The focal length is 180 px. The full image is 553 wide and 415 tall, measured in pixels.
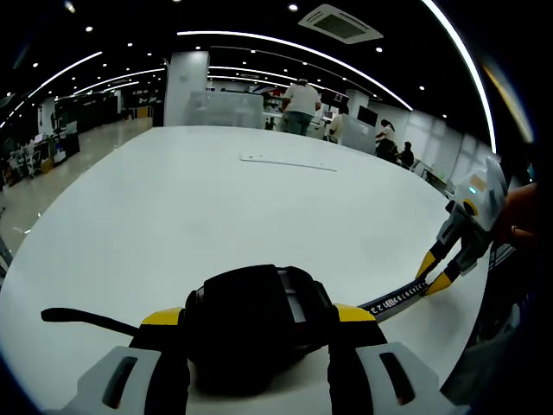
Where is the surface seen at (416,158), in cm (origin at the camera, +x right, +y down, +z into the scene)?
(461.7, -185.8, 401.3)

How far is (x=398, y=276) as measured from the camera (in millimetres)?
202

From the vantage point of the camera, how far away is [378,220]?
1.046ft

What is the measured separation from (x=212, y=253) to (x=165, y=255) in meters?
0.05

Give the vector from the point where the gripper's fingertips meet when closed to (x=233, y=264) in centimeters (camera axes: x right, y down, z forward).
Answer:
(-3.7, -1.2, 7.0)

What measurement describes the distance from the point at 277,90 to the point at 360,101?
313.5 cm

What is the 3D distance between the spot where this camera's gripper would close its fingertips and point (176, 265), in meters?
0.11

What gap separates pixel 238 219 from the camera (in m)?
0.25

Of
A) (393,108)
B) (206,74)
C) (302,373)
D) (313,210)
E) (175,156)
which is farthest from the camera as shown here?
(393,108)

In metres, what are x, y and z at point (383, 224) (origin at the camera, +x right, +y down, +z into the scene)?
(0.233, 0.011, 0.312)

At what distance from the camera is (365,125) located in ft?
4.75

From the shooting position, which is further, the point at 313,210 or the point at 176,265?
the point at 313,210

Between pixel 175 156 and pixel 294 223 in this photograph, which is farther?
pixel 175 156

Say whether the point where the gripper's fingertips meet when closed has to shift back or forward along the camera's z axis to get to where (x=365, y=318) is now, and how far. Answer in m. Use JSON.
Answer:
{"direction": "back", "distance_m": 0.038}

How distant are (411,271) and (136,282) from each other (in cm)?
36.3

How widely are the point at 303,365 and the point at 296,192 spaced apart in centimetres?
29.1

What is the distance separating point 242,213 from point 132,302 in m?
0.18

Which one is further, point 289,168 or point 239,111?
point 239,111

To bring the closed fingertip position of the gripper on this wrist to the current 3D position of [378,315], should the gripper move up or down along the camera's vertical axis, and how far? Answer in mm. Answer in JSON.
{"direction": "down", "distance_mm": 42}

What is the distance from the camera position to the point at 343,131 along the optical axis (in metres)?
1.41

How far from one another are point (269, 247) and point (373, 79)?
5.99m

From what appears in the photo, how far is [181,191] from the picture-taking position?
0.28m

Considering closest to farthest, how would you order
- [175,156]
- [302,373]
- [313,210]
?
1. [302,373]
2. [313,210]
3. [175,156]

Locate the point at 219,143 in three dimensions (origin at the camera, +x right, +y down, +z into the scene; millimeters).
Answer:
(-153, -252, 561)

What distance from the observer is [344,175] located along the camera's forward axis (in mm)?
511

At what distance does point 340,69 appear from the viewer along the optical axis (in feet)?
12.41

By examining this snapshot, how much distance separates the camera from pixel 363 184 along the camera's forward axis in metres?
0.48
